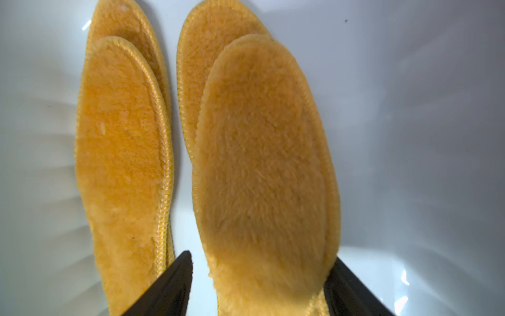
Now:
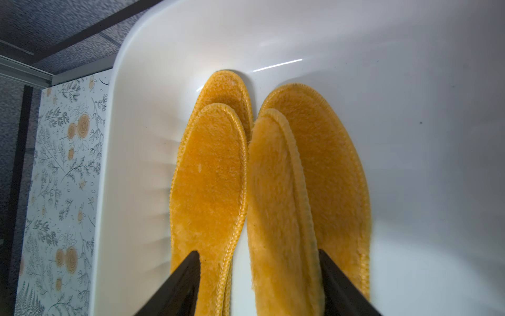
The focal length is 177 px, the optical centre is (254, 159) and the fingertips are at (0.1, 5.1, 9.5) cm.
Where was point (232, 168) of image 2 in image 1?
[144, 120]
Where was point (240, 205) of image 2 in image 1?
[163, 164]
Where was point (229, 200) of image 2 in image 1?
[148, 161]
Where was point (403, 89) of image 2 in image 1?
out of view
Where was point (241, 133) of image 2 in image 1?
[147, 73]
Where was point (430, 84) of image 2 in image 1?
out of view
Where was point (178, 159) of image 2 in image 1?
[75, 124]
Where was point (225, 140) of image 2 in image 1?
[128, 86]
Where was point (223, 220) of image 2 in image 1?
[145, 187]
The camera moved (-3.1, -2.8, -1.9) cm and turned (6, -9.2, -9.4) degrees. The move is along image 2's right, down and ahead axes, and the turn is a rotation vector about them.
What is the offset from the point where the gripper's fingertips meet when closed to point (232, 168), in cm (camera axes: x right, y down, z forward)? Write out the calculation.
In image 1: (144, 120)
Lens distortion: small
Corrected for the turn = (144, 120) rotated by (-6, 9.2, 9.4) degrees = (187, 128)
Shift in x = 187 - 232 = -45 px
Pixels from centre = 187 - 254 = -67 px
Depth = (focal length * move right - pixels from centre * move ahead) / shift = (177 * (-3.1) - (-67) * (-1.9)) / (-45) = (-548.7 - 127.3) / (-45) = -676 / (-45) = 15.0 cm
Right of the camera = (x - centre x) * depth / focal length = (232 - 254) * 15.0 / 177 = -1.9 cm
Down from the camera = (y - centre y) * depth / focal length = (168 - 159) * 15.0 / 177 = 0.8 cm
Offset = (right, down, depth) - fingertips = (-1.9, 0.8, 15.0) - (0.1, 5.1, 9.5) = (-2.0, -4.3, 5.5) cm
Between the fingers? no
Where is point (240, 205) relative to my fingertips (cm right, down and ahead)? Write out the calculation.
In image 1: (163, 164)
Lens distortion: small
Corrected for the turn = (163, 164) rotated by (-6, 9.2, 9.4) degrees = (195, 170)
Shift in x = 195 - 240 = -45 px
Pixels from centre = 195 - 254 = -59 px
Depth = (focal length * move right - pixels from centre * move ahead) / shift = (177 * (-3.1) - (-59) * (-1.9)) / (-45) = (-548.7 - 112.1) / (-45) = -660.8 / (-45) = 14.7 cm
Right of the camera ≈ -1.2 cm
Down from the camera ≈ 3.6 cm
Offset = (right, down, depth) - fingertips = (-1.2, 3.6, 14.7) - (0.1, 5.1, 9.5) = (-1.3, -1.5, 5.2) cm
Between the fingers? no
